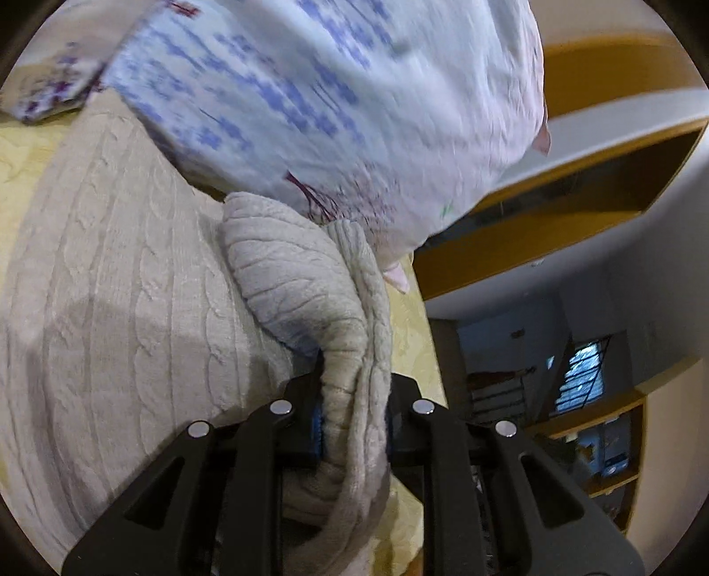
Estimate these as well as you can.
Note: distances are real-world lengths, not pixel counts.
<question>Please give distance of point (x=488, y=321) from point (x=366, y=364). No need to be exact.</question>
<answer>About 4035mm, straight-line.</answer>
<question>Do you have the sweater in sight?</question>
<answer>yes</answer>
